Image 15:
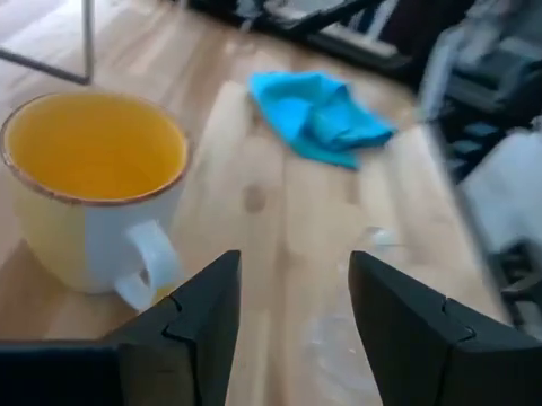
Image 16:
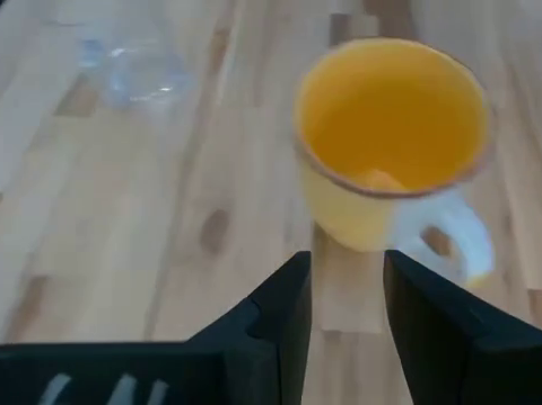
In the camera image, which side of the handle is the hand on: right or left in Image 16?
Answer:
Left
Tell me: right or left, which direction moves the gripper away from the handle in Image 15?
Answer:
Right
